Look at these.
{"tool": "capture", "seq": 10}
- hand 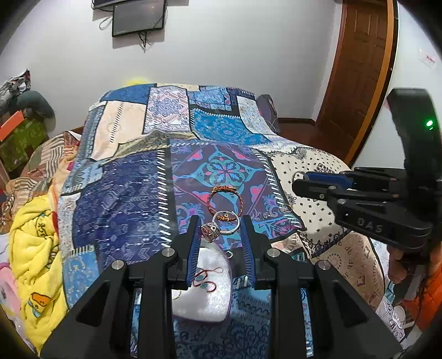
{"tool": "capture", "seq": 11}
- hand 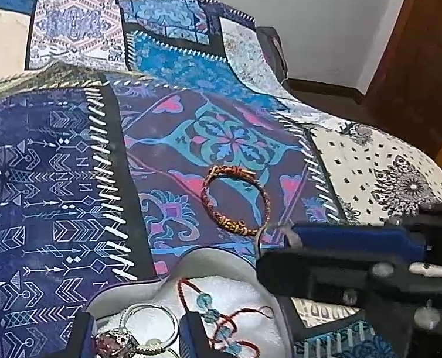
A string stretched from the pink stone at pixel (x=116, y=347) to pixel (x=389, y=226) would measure 12 centimeters.
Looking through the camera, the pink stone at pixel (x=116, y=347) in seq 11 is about 13 centimeters away.
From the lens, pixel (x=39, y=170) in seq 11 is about 23 centimeters away.
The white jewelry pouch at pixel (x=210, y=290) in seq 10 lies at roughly 14 centimeters from the camera.
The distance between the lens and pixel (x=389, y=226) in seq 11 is 13 centimeters.
